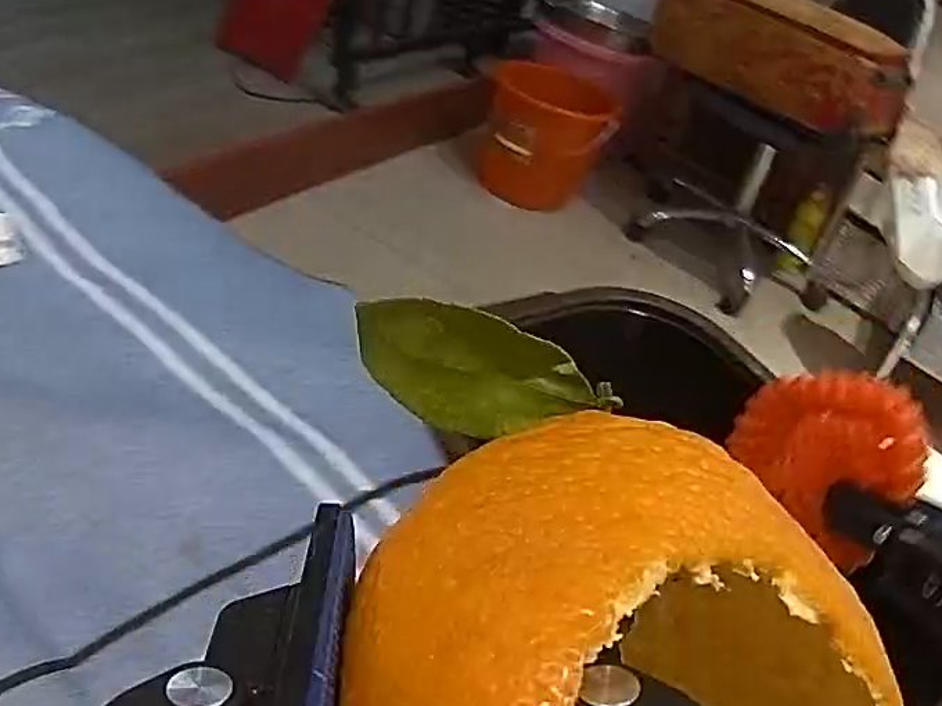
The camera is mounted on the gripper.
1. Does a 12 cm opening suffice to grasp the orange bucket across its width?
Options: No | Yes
No
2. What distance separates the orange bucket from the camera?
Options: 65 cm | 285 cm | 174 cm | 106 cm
174 cm
